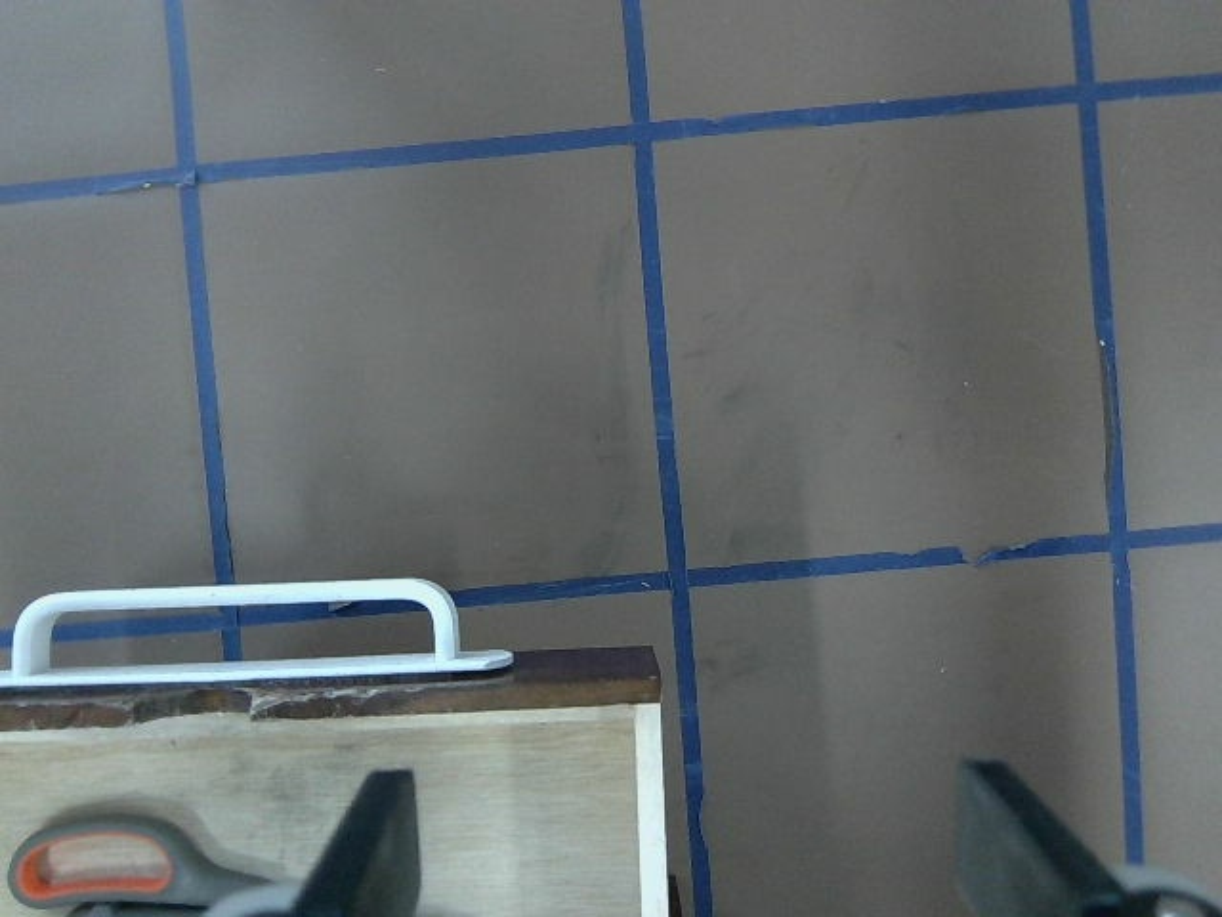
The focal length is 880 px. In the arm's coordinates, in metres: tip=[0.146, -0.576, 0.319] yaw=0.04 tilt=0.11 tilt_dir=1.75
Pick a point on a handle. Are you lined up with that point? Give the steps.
Handle: at (31, 635)
Where the gripper would land: (649, 576)
Offset right in the picture: about -0.291 m
Offset up in the picture: about -0.016 m
Picture right, in the arm's axes = (cos(yaw), sin(yaw)) = (cos(0.04), sin(0.04)) = (0.999, 0.040)
Picture up, in the arm's axes = (-sin(yaw), cos(yaw)) = (-0.040, 0.999)
Move = offset right * picture right + offset up * picture up = -0.291 * (0.999, 0.040) + (-0.016) * (-0.040, 0.999) = (-0.290, -0.028) m
New position = tip + move = (0.146, -0.576) + (-0.290, -0.028) = (-0.144, -0.604) m
Distance to move = sqrt((-0.290)^2 + (-0.028)^2) = 0.291 m
Lined up (within 0.02 m)? 0.291 >= 0.02, so no
